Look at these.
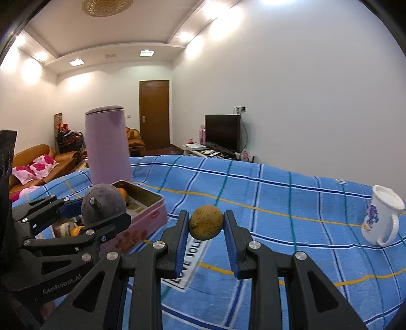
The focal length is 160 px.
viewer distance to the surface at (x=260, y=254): 2.7 inches
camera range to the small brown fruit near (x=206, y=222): 4.3 inches
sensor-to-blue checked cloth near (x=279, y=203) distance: 11.9 inches
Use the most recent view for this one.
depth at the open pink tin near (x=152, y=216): 9.2 inches
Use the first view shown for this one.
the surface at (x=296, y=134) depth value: 46.9 inches
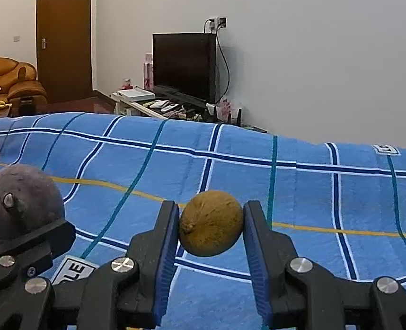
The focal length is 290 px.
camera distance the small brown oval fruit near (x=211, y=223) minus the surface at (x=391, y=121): -36.5 inches
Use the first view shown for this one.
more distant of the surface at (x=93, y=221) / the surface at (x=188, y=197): The surface at (x=188, y=197)
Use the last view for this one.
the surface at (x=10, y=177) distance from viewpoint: 4.8 inches
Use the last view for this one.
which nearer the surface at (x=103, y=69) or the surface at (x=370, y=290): The surface at (x=370, y=290)
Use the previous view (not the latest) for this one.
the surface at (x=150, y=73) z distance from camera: 140.1 inches
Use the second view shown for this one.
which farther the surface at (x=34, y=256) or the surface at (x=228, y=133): The surface at (x=228, y=133)
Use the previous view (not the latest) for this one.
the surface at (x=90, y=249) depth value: 3.1 inches
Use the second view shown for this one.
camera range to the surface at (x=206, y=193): 4.7 inches
